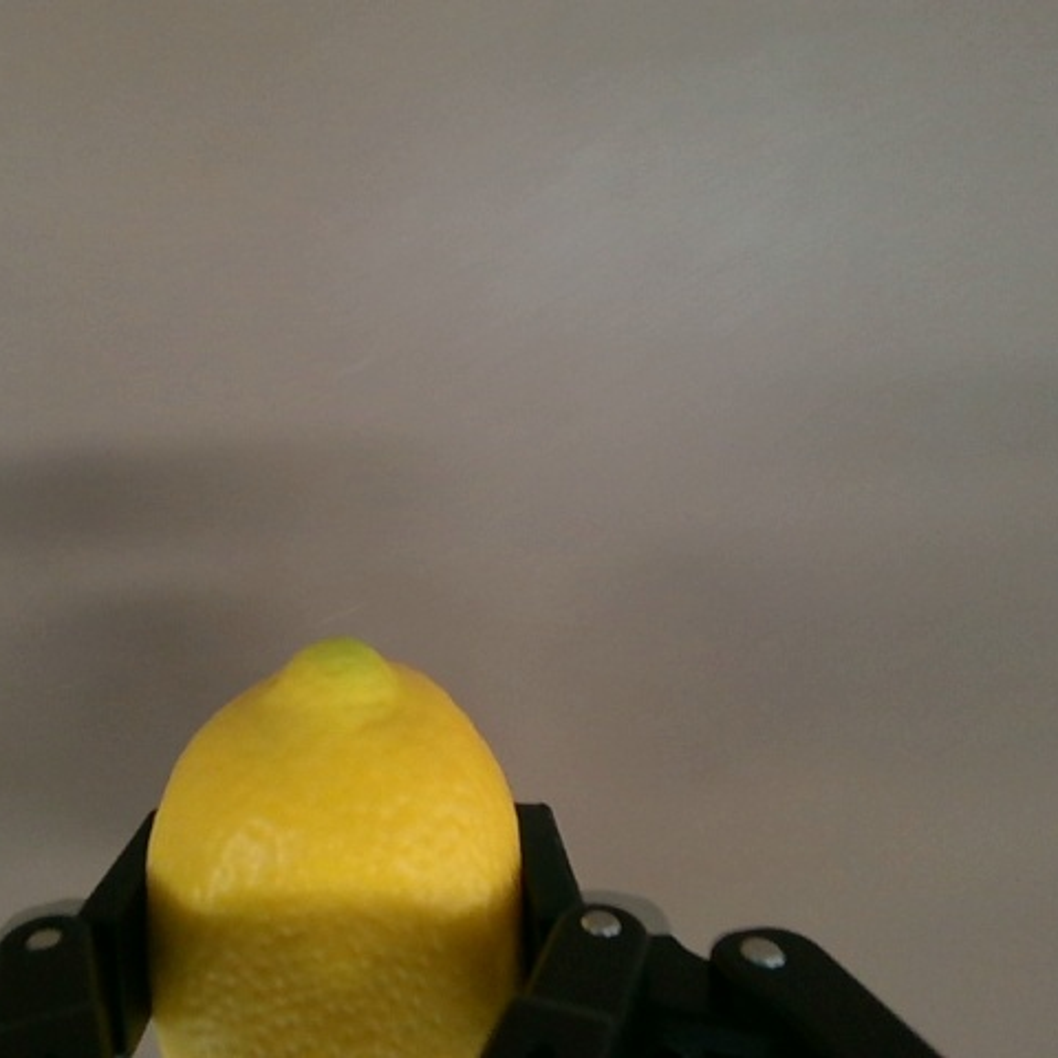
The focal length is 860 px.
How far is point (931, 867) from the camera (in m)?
0.324
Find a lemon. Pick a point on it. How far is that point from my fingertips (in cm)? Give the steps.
Where the fingertips would meet: at (348, 843), depth ≈ 16.4 cm
Lemon: at (338, 854), depth ≈ 12.0 cm
Forward = object depth - fingertip depth = 12.0 - 16.4 = -4.4 cm
Right of the fingertips ≈ 0.2 cm
Down from the fingertips ≈ -1.5 cm
Straight-line distance = sqrt(forward^2 + right^2 + down^2) = sqrt((-4.4)^2 + 0.2^2 + (-1.5)^2) = 4.7 cm
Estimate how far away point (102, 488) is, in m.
0.286
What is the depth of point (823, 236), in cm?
27.7
